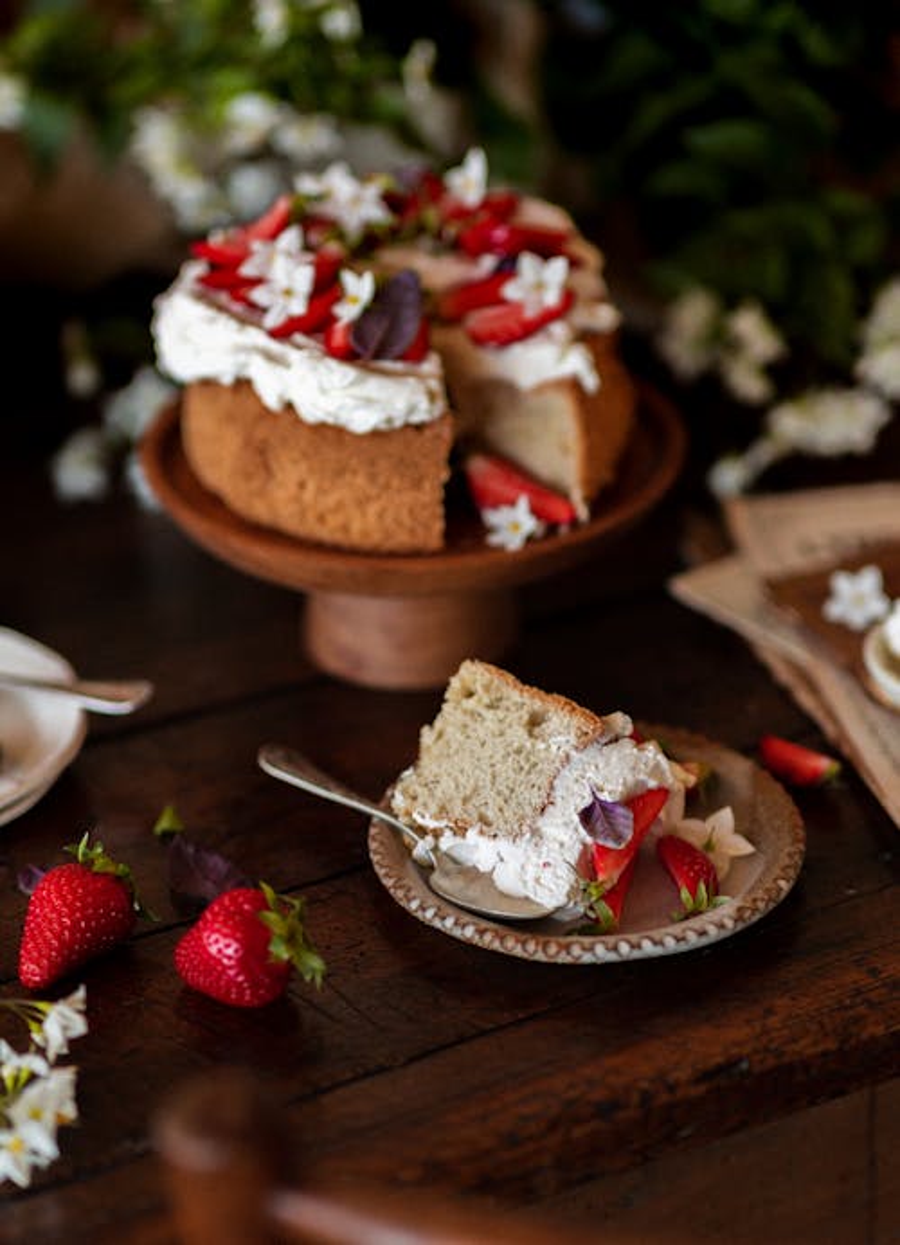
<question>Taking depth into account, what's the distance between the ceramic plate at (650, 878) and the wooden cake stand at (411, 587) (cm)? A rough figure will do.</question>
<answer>I'd say 19 cm.</answer>
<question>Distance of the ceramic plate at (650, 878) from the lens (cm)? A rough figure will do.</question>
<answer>The depth is 98 cm.</answer>
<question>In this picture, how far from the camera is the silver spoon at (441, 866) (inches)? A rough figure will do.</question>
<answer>The camera is 38 in from the silver spoon at (441, 866).</answer>
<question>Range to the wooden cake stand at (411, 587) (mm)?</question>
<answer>The depth is 1098 mm.</answer>
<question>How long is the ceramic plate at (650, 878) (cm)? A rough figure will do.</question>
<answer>15 cm or so.</answer>
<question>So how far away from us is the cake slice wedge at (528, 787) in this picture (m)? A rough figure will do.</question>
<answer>Estimated at 0.96 m.</answer>
